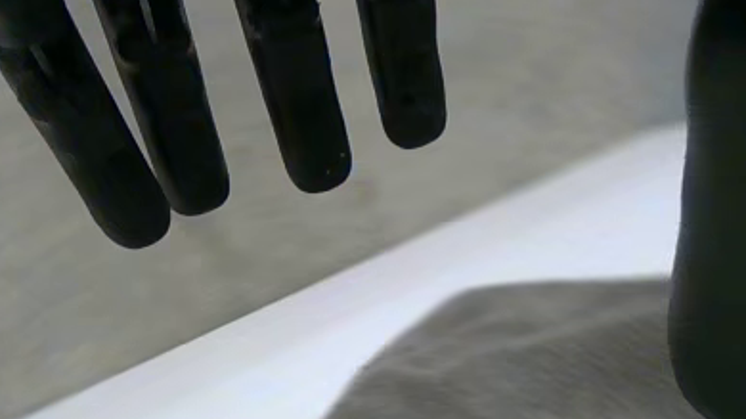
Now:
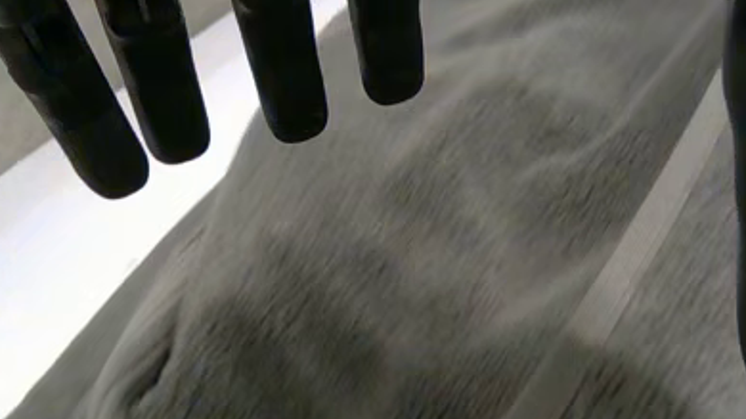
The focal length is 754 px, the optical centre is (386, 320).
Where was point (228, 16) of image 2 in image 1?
[328, 280]
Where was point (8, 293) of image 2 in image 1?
out of view
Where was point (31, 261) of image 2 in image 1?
out of view
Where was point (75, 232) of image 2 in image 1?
out of view
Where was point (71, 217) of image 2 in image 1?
out of view
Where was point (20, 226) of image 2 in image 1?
out of view
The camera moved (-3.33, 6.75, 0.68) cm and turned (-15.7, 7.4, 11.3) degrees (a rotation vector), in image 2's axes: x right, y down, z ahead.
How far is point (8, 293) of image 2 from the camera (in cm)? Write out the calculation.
Match in image 1: out of view, so can't triangulate
Depth ≈ 42.2 cm
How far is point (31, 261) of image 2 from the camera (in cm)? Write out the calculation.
Match in image 1: out of view, so can't triangulate
Depth ≈ 44.4 cm
